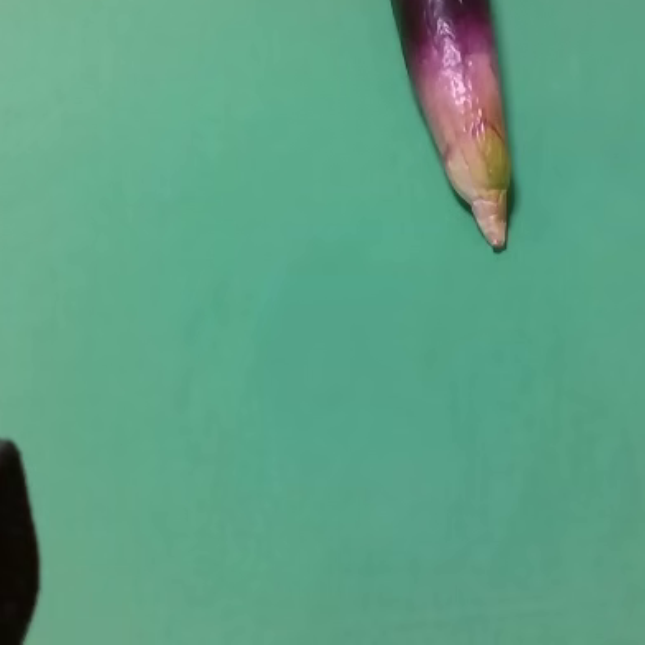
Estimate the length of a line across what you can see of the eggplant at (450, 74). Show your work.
True size ≈ 3.7 cm
Endpoints: (412, 80), (498, 68)
Size in pixels = √((498 − 412)² + (80 − 68)²) = 87 px
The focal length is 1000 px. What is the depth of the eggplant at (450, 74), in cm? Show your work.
Distance = focal length × true size / size in pixels = 1000 × 3.7 / 87 = 42.5 cm
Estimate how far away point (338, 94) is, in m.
0.446
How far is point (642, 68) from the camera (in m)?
0.473
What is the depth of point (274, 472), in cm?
35.7
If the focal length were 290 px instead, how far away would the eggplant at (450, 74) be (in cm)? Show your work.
Distance = focal length × true size / size in pixels = 290 × 3.7 / 87 = 12.3 cm
